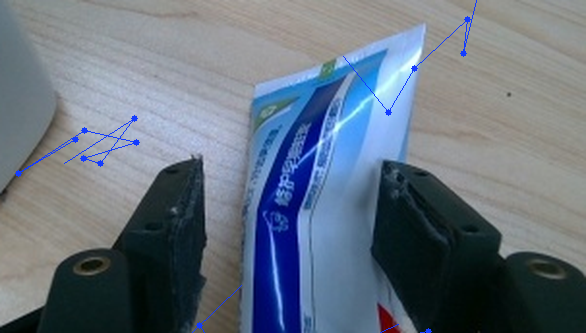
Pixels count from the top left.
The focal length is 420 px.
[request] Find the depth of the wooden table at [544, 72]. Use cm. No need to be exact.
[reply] about 17 cm
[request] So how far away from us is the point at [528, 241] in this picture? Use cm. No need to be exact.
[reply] about 15 cm
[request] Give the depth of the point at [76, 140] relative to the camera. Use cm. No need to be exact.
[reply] about 13 cm
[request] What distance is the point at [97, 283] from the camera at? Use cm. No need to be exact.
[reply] about 6 cm
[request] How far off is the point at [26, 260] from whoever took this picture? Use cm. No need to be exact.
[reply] about 11 cm
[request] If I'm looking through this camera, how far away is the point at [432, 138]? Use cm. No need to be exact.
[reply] about 15 cm
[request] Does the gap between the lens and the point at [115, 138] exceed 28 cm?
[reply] no
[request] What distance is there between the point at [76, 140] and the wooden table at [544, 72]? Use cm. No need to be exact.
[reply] about 17 cm
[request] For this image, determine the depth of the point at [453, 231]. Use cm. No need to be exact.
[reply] about 7 cm
